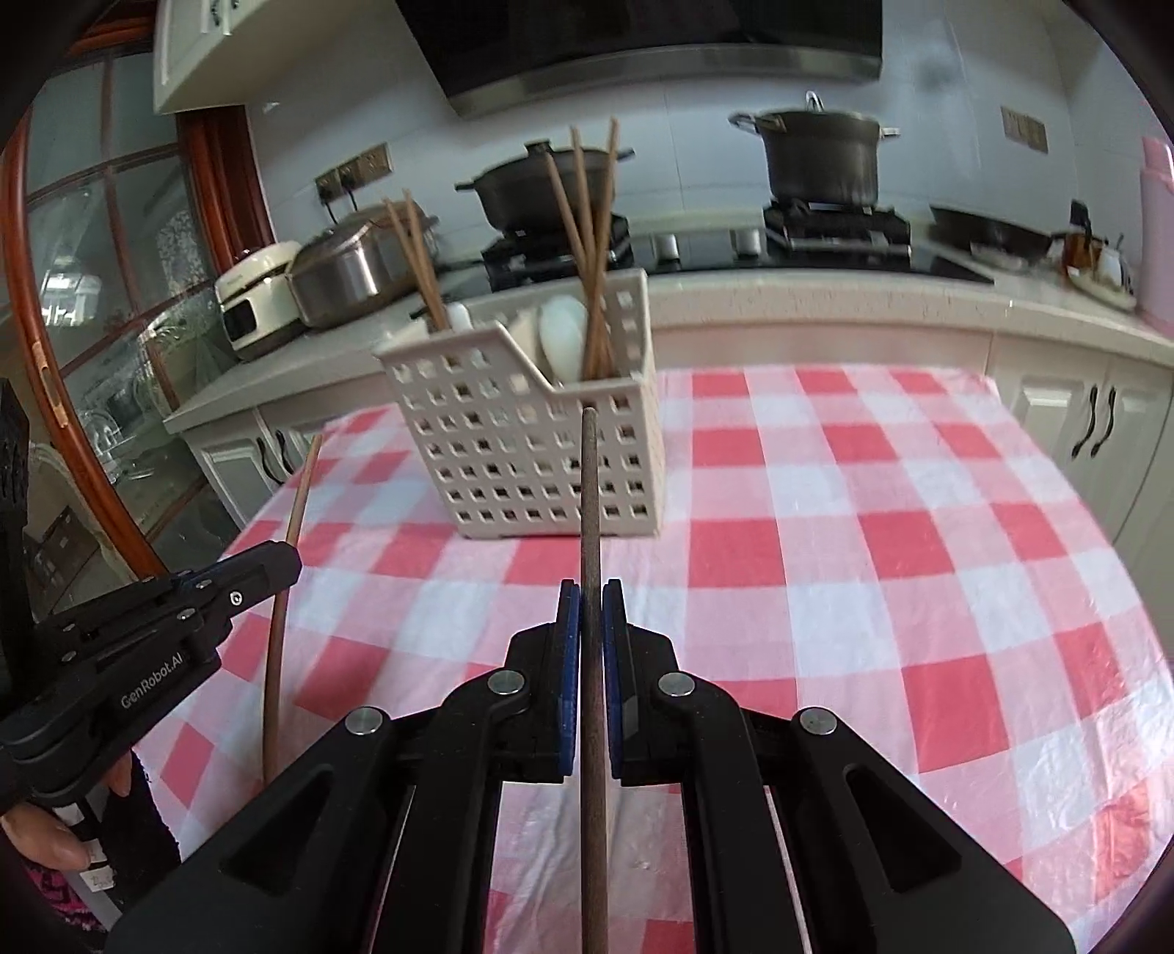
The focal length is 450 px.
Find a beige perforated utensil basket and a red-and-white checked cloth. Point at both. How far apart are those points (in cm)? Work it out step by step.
Beige perforated utensil basket: at (529, 441), depth ≈ 25.2 cm
Red-and-white checked cloth: at (881, 551), depth ≈ 23.0 cm
Difference in the image plane ≈ 21.9 cm
Depth difference = 25.2 - 23.0 = 2.2 cm
Total distance = sqrt(difference in the image plane^2 + depth difference^2) = sqrt(21.9^2 + 2.2^2) = 22.0 cm
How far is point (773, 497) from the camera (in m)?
0.290
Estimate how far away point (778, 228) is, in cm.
58.3
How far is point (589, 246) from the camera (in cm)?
24.5
